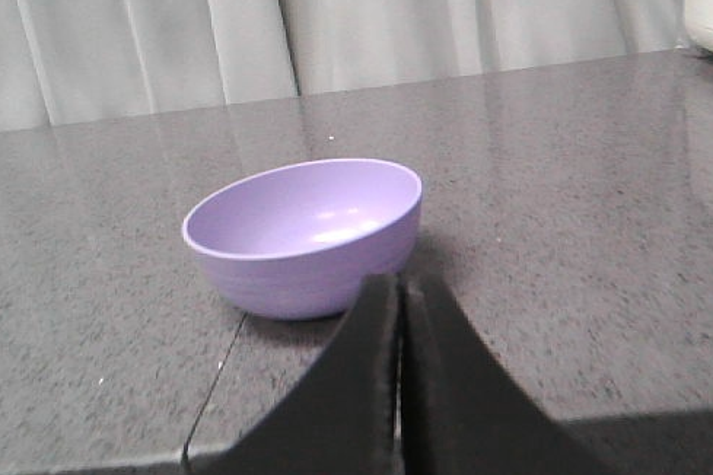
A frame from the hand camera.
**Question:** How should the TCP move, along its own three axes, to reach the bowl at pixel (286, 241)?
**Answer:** Left by 7.0 cm, down by 14.6 cm, forward by 29.6 cm

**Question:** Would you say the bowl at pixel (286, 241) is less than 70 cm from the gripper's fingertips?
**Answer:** Yes

